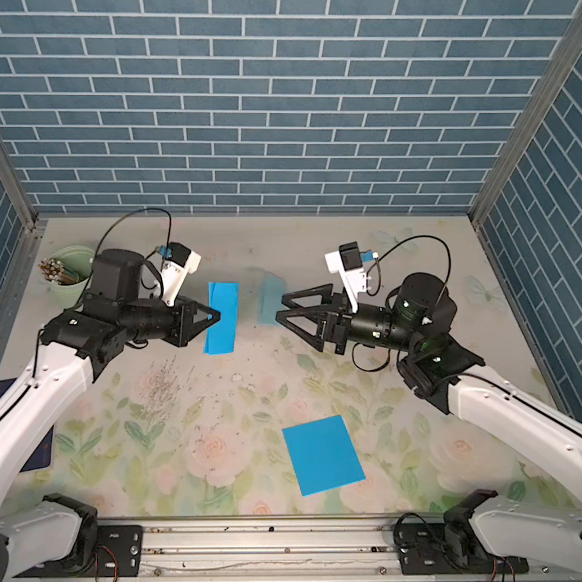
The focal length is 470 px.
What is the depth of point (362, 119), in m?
1.051
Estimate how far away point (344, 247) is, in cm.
65.4
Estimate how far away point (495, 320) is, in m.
1.053
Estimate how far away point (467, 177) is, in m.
1.183
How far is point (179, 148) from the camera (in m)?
1.094
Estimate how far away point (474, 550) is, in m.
0.656
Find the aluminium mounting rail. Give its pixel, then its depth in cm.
(350, 549), 77.1 cm
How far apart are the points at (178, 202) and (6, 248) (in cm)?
44.5
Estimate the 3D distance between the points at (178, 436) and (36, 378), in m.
0.434
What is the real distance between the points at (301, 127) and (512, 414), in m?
0.735
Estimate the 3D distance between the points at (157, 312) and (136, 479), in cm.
35.0
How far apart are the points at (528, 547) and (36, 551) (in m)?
0.584
